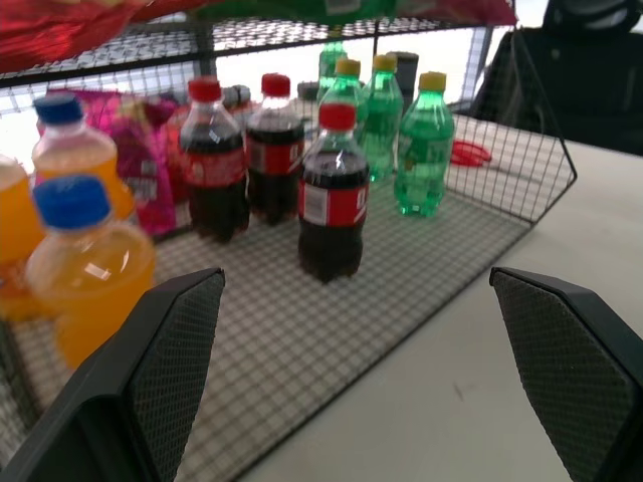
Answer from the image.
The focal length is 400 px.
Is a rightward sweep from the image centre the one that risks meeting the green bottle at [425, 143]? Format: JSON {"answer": "yes"}
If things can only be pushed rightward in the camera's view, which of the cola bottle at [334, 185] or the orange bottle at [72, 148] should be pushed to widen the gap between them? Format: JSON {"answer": "the cola bottle"}
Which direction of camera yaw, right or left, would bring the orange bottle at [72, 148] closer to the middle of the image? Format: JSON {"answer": "left"}
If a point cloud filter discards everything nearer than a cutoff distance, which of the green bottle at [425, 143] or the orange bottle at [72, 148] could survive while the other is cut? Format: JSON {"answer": "the green bottle"}
